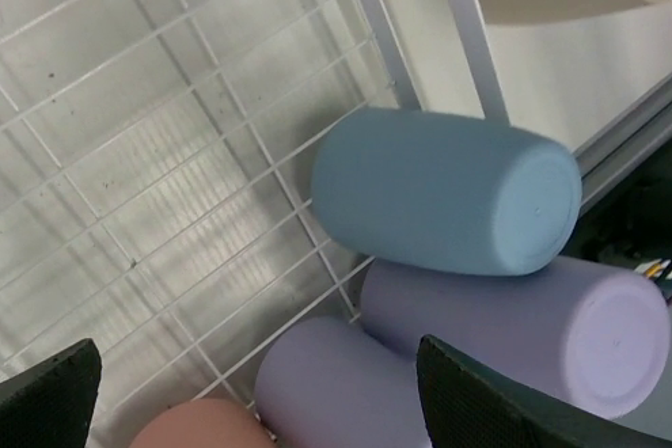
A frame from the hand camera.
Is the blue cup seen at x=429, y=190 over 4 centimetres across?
yes

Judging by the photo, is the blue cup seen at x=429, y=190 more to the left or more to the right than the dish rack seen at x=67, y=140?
right

